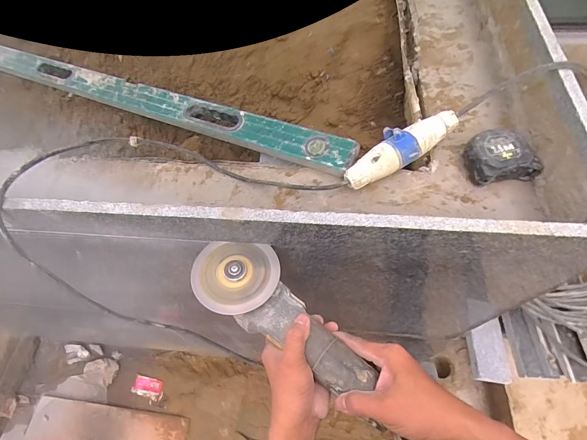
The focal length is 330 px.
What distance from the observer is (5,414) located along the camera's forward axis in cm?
118.4

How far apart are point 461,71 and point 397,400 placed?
61.8 cm

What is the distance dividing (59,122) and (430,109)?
73.2cm

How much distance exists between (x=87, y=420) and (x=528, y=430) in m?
1.662

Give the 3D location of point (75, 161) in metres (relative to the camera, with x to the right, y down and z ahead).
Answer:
(-0.389, -0.103, 0.570)

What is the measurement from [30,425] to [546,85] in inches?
72.73

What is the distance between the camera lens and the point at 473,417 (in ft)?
0.974

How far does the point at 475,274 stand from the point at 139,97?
2.263 feet

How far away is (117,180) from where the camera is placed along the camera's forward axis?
54.6 centimetres

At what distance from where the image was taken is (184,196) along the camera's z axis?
0.522 m

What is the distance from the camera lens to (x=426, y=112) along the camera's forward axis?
0.612m

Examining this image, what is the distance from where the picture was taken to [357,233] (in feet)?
1.252

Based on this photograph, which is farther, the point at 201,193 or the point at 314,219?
the point at 201,193

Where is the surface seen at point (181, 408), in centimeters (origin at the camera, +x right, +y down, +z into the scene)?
(-44.9, 75.1, 123.7)

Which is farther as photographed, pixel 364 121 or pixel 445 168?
pixel 364 121

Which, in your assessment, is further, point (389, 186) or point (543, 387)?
point (543, 387)

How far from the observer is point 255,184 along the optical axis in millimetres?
535

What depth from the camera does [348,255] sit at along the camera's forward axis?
0.431 meters

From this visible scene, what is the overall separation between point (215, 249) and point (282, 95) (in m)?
0.486

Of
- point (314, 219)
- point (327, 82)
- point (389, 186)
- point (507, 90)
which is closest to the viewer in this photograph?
point (314, 219)

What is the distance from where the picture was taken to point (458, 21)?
742mm

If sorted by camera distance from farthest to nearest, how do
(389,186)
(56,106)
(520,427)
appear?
1. (520,427)
2. (56,106)
3. (389,186)

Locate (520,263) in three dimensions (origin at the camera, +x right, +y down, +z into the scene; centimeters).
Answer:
(28.2, 5.5, 41.7)
